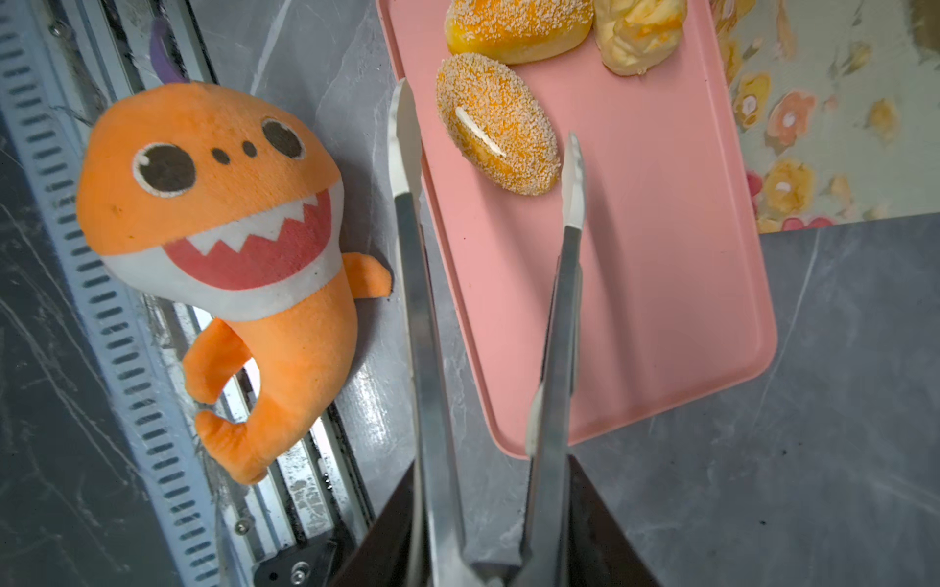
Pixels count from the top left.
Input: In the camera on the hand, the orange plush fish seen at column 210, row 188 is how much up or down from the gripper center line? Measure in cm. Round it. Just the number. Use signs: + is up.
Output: 5
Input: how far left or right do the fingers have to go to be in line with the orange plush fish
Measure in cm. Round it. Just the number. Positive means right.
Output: -13
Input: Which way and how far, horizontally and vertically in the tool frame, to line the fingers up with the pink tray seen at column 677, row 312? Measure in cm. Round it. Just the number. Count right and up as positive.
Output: [17, -7]
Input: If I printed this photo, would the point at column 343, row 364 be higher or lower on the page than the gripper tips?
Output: higher
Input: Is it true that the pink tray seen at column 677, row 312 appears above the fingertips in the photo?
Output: yes
